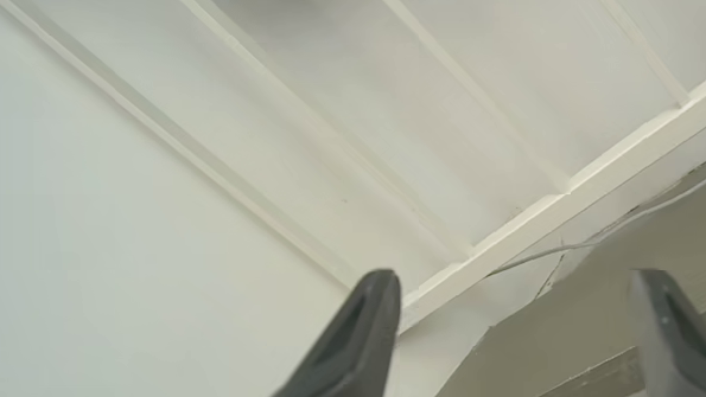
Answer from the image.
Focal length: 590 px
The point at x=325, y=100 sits 105.9 cm from the camera.
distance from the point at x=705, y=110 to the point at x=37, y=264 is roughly 93.3 cm
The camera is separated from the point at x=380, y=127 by 107.4 cm.
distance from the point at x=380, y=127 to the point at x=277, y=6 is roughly 25.7 cm
